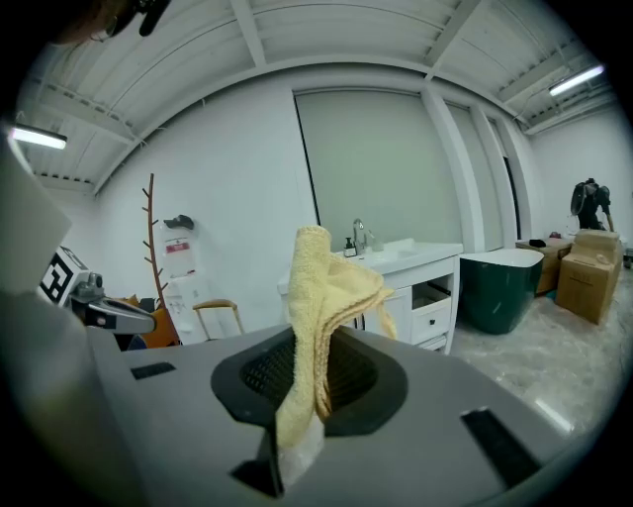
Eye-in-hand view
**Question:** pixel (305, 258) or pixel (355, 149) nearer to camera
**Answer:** pixel (305, 258)

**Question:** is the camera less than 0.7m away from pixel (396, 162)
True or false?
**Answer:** False

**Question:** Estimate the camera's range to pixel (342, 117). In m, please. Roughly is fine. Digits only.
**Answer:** 1.2

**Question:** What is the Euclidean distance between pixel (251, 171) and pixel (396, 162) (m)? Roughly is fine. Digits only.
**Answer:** 1.4

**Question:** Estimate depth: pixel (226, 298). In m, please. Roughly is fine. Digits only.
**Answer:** 1.2

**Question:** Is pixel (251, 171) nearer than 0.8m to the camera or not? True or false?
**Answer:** False

